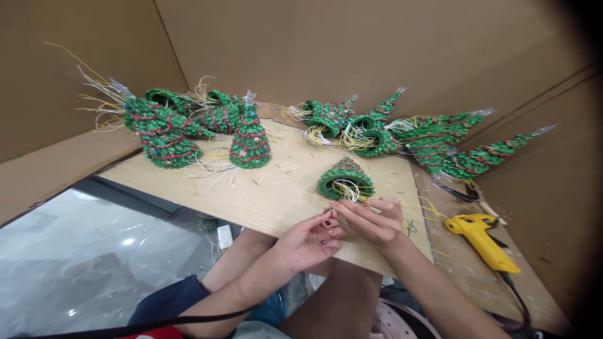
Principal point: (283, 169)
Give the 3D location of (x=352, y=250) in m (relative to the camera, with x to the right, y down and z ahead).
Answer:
(0.118, 0.182, 0.254)

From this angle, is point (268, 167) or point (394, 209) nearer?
point (394, 209)

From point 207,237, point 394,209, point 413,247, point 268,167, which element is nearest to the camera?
point 394,209

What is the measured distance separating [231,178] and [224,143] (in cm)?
15.3

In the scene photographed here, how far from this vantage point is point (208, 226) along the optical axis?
2.743 feet

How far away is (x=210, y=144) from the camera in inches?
15.76

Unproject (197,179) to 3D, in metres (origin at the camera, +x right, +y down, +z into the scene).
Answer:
(-0.180, 0.027, 0.315)

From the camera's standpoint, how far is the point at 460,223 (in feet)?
0.94

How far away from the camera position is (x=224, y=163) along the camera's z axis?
35.2 cm

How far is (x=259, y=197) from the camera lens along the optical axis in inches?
12.01

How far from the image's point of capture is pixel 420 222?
1.031ft

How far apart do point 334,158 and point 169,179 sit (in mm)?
404

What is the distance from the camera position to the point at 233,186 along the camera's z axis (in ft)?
0.99

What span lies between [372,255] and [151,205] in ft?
3.52

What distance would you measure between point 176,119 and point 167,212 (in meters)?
0.88

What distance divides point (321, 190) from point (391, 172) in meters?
0.26

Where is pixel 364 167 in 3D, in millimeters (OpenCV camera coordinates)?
(227, -9, 418)

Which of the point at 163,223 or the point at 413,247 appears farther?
the point at 163,223

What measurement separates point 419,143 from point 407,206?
23.2 centimetres

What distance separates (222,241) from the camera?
2.740 feet

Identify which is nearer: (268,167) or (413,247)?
(413,247)

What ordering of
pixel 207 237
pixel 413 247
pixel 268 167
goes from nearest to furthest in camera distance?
pixel 413 247 → pixel 268 167 → pixel 207 237

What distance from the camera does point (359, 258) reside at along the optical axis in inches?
9.62
